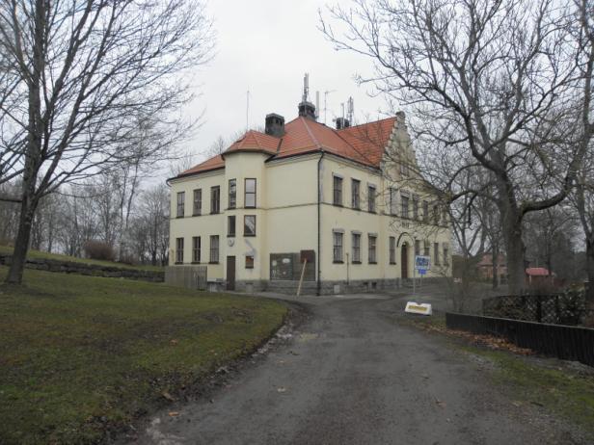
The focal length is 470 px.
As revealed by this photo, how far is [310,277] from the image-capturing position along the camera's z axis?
27.9 metres

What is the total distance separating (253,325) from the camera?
12163 mm

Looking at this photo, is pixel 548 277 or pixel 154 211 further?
pixel 154 211

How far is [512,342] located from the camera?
10881mm

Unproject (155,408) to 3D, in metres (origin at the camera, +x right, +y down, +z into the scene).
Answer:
(-1.71, 2.26, 5.63)

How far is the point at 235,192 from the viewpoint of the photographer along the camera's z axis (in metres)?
30.5

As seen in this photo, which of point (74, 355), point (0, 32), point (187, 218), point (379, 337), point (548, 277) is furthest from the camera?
point (187, 218)

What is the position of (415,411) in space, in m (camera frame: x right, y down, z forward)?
(1.45, 2.33, 5.71)

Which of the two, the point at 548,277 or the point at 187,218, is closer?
the point at 548,277

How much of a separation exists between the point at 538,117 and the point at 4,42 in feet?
41.4

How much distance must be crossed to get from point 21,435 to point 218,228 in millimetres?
29931

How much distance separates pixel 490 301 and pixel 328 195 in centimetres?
1561

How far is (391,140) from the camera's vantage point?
656 inches

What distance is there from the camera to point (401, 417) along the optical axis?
5.48m

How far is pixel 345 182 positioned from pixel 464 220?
13146 mm

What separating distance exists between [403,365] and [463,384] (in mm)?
1547

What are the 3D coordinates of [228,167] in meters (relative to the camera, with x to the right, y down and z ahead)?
(-4.62, -3.71, 31.15)

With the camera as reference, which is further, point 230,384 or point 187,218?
point 187,218

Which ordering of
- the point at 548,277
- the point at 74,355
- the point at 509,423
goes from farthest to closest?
the point at 548,277, the point at 74,355, the point at 509,423

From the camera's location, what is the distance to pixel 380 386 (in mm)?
6916

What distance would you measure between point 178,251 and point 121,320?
27.5 m

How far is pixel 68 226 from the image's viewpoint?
62.9 metres

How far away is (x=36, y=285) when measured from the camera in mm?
14733
